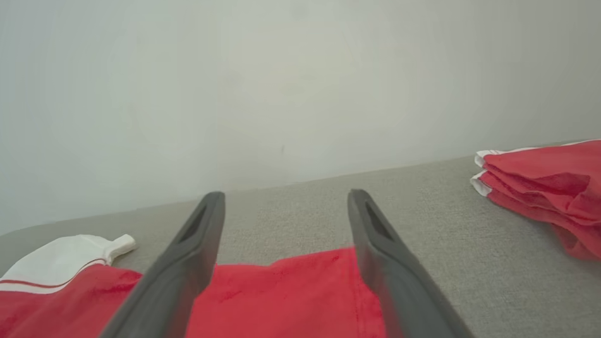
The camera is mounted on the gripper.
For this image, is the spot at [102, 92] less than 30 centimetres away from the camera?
No.

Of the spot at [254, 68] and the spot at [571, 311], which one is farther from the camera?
The spot at [254, 68].

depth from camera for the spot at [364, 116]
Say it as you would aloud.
Fifty-four centimetres.

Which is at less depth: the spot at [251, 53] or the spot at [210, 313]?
The spot at [210, 313].

